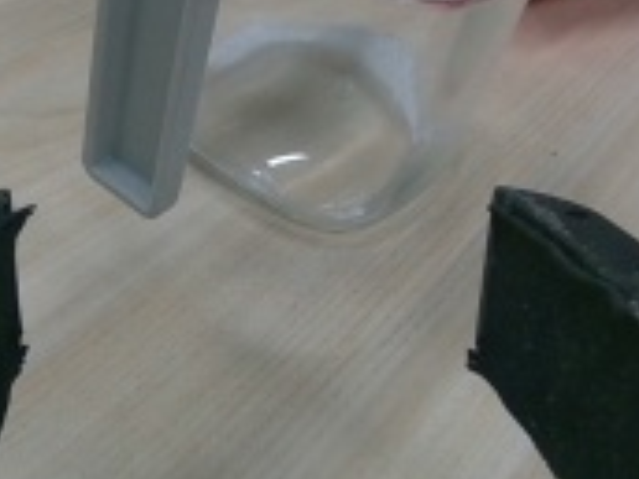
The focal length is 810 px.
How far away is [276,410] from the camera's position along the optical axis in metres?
0.160

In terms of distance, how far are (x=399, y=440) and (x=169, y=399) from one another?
0.045 meters

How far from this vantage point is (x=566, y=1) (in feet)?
0.990

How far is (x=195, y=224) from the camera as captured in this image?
188 millimetres

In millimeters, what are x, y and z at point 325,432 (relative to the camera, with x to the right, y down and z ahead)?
(0, 37, 159)

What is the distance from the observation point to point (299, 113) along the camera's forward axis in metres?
0.224

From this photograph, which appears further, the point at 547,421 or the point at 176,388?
the point at 176,388

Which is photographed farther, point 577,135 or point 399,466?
point 577,135

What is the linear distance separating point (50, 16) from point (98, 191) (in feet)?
0.252

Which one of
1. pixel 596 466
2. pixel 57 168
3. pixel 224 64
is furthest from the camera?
pixel 224 64

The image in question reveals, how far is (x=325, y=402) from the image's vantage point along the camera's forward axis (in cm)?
16.4

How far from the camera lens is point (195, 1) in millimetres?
125

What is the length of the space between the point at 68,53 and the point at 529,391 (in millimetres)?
173

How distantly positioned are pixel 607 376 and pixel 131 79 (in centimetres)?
9.4

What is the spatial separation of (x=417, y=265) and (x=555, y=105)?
8.8cm

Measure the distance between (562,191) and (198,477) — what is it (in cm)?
13.0

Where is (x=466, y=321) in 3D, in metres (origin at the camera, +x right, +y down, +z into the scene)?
(0.031, 0.018, 0.188)

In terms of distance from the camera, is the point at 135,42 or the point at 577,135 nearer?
the point at 135,42

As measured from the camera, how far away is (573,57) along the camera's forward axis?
275mm

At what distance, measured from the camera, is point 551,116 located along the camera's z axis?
24.9 centimetres

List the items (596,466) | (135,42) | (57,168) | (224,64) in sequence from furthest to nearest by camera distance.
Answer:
(224,64), (57,168), (135,42), (596,466)

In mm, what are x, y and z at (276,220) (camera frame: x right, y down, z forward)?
(-11, -5, 195)

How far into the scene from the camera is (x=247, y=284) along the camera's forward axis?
0.590 ft
